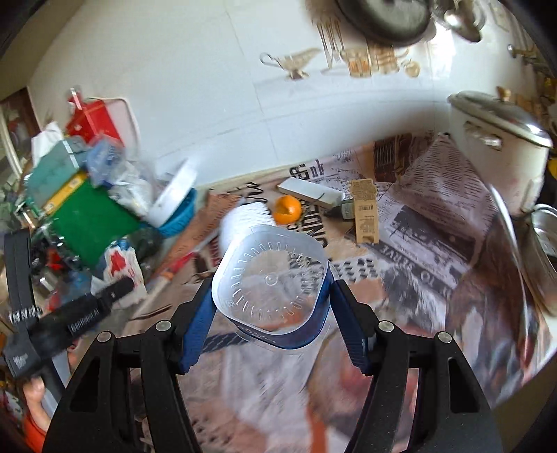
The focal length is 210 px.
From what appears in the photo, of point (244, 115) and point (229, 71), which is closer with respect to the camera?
point (229, 71)

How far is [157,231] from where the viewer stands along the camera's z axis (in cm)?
43.2

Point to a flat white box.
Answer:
(310, 192)

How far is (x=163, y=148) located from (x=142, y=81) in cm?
20.2

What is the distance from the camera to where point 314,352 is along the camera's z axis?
22.9cm

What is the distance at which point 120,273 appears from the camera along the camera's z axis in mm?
330

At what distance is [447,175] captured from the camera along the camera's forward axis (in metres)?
0.28

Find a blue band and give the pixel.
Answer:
(275,279)

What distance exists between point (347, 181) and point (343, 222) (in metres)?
0.13

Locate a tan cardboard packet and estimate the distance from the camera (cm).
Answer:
[366,209], 32.0 cm

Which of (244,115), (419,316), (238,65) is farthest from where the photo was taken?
(244,115)

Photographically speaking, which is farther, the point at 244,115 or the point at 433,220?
the point at 244,115

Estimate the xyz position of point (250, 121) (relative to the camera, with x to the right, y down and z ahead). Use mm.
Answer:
(-51, -250, 444)

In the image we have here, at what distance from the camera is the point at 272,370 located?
8.80 inches

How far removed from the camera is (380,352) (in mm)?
61

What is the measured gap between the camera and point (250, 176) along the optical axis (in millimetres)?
533

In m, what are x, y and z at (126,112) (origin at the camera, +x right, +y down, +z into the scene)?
(-0.396, -0.319, 0.411)

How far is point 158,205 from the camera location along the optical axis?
40.7 cm

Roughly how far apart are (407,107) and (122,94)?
725mm

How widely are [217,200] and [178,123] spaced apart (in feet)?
0.74

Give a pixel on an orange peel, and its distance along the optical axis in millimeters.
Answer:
(287, 208), 395 millimeters

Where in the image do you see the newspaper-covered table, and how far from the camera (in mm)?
[435, 251], 267 mm
